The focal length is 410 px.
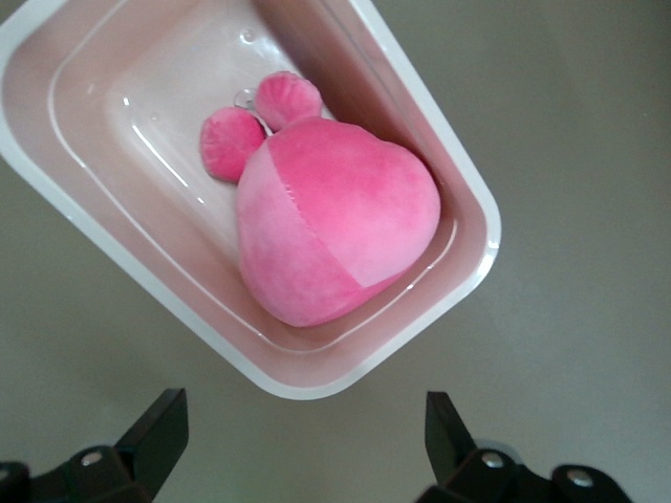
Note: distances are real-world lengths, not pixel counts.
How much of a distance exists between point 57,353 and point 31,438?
114 mm

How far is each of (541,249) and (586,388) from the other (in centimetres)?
24.3

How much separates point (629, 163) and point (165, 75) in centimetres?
52.4

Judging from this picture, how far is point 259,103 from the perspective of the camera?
1.260 ft

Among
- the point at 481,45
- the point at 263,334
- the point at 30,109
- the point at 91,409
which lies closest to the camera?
the point at 30,109

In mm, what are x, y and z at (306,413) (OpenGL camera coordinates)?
(-40, -202, -510)

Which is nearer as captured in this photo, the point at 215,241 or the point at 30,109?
the point at 30,109

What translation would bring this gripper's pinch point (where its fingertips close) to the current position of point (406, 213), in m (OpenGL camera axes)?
(0.062, 0.090, -0.145)

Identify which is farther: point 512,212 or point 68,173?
point 512,212

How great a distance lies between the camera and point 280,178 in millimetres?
298

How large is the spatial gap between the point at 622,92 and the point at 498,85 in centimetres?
15.3

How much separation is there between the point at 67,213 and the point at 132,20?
0.589ft

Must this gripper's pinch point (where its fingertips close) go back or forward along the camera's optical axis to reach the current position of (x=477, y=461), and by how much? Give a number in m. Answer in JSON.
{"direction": "back", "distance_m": 0.060}

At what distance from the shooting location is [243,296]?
40.3 centimetres

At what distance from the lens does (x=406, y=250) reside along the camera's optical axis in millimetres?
318

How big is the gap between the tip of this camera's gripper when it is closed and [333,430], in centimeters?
40.0

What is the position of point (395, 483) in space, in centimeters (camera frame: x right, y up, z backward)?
(8.2, -32.8, -57.2)

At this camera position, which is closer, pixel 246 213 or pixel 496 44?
pixel 246 213

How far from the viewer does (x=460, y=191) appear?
1.087 feet

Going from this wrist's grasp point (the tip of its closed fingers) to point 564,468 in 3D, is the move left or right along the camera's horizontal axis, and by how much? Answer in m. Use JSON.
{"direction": "right", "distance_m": 0.067}

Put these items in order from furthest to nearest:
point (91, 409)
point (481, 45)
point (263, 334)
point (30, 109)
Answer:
point (91, 409)
point (481, 45)
point (263, 334)
point (30, 109)

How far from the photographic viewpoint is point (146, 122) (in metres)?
0.38

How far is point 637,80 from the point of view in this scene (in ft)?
1.48

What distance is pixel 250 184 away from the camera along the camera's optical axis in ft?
1.03

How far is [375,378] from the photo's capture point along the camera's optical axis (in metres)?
0.51

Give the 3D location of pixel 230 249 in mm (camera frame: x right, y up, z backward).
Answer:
(-113, 3, -424)

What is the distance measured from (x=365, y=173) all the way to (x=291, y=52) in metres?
0.16
